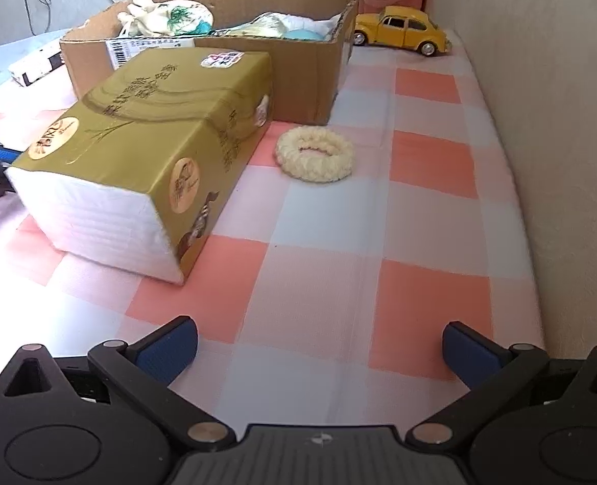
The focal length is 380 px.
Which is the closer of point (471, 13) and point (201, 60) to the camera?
point (201, 60)

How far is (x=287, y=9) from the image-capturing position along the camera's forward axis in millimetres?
305

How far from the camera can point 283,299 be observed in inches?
6.61

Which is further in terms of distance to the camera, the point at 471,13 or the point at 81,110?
the point at 471,13

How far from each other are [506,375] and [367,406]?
0.245ft

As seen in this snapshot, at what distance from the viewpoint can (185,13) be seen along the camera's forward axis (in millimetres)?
260

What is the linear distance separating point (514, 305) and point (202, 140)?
16.3 cm

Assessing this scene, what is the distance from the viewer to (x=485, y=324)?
15.6cm

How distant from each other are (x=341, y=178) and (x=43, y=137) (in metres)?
0.169

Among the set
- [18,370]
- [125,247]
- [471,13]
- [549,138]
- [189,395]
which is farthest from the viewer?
[471,13]

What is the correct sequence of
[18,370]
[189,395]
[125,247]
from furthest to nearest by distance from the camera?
[125,247], [189,395], [18,370]

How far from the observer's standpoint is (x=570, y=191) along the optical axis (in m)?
0.158

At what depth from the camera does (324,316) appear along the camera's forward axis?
0.531 ft

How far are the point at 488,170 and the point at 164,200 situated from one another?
199mm

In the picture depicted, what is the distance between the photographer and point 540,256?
0.593 feet

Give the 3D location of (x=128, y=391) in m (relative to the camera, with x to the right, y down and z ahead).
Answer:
(-0.035, 0.031, 0.068)

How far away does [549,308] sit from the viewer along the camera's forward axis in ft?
0.534

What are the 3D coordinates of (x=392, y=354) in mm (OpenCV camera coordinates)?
(38, 46, 149)

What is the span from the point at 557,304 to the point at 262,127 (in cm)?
20.1

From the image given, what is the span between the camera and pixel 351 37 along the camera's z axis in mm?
290

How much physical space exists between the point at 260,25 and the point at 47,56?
304 millimetres

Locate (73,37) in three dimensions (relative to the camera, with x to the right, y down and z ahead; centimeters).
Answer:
(-19.3, -16.9, 24.4)
